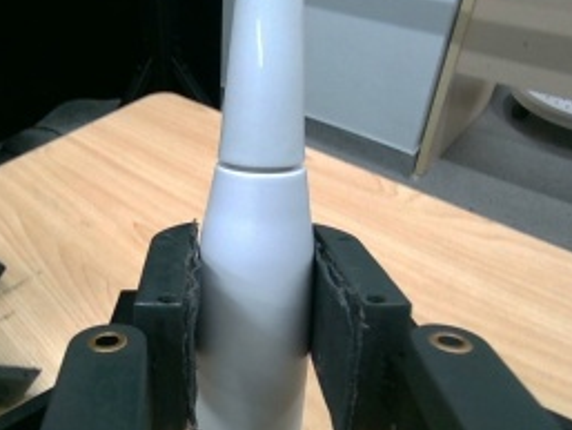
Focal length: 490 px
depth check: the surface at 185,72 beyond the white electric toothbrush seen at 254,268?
Yes.
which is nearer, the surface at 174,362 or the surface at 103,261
The surface at 174,362 is nearer.
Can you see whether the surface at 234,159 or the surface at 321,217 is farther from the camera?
The surface at 321,217, it's more distant.
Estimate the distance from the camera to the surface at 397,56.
It's roughly 135.1 centimeters from the lens.
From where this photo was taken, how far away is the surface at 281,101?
Roughly 8.4 centimeters.
